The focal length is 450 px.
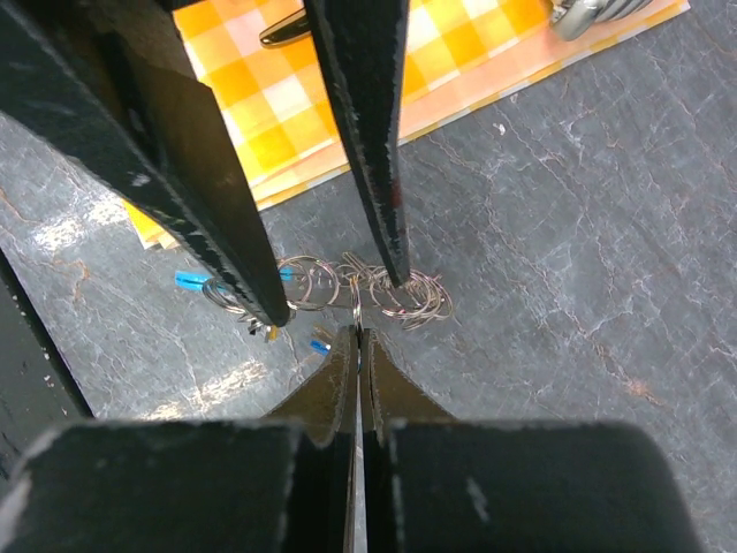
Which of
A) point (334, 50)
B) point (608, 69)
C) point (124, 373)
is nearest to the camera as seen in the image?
point (334, 50)

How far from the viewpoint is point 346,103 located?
0.238ft

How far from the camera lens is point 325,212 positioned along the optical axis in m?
0.32

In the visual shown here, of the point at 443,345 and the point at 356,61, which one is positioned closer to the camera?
the point at 356,61

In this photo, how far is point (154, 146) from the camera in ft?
0.24

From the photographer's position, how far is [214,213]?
3.53 inches

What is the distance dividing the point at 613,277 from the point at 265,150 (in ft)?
0.92

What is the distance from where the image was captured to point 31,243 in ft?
0.97

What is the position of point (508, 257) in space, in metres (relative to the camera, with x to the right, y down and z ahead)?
(0.107, -0.015, 0.338)

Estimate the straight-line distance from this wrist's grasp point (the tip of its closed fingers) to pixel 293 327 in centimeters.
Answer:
17.9

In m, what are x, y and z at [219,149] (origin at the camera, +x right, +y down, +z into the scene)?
(-0.034, -0.029, 0.103)

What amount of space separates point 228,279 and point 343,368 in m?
0.03

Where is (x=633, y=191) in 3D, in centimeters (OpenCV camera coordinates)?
(20.9, -6.7, 34.9)

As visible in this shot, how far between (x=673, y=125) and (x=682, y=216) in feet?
0.24

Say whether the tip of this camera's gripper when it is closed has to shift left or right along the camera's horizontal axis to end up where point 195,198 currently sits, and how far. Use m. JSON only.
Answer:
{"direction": "left", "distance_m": 0.030}

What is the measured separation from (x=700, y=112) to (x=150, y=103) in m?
0.42

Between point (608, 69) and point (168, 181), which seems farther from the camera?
point (608, 69)

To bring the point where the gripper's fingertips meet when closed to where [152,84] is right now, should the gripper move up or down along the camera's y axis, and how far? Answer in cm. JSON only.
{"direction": "up", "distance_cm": 5.4}

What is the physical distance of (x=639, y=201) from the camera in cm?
35.0

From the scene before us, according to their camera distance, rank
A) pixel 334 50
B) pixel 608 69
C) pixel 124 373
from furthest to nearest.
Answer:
pixel 608 69
pixel 124 373
pixel 334 50

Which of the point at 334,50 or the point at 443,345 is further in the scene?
the point at 443,345

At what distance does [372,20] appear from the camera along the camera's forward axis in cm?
6.4

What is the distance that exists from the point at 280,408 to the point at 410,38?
0.31 metres

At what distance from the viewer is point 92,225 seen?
301mm

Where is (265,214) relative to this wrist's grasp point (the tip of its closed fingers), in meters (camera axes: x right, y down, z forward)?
(-0.069, -0.065, 0.167)

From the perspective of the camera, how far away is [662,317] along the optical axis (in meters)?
0.36

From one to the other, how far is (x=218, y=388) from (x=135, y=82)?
0.906ft
